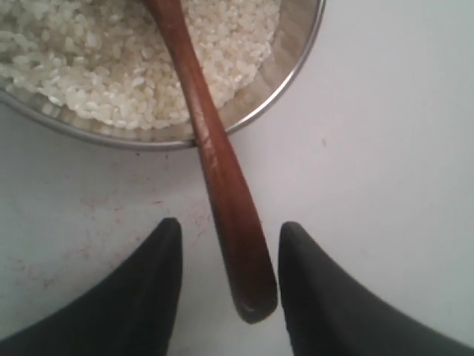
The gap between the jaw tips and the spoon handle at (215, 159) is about 0.034 metres.
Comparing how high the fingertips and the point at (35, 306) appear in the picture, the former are higher.
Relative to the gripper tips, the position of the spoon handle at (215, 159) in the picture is higher.
